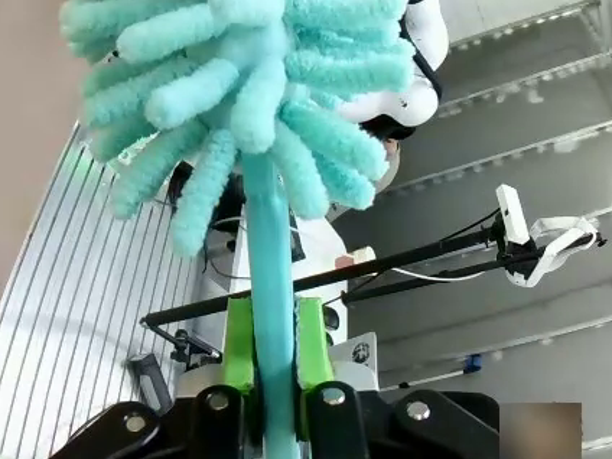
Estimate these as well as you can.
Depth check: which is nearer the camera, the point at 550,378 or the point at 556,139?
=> point at 550,378
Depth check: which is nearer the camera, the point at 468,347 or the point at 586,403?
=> point at 586,403
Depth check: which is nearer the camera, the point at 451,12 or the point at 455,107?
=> point at 451,12
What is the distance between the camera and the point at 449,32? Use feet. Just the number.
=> 11.7
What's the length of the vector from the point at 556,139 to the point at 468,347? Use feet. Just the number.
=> 5.3
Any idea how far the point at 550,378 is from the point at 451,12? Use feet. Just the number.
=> 8.3
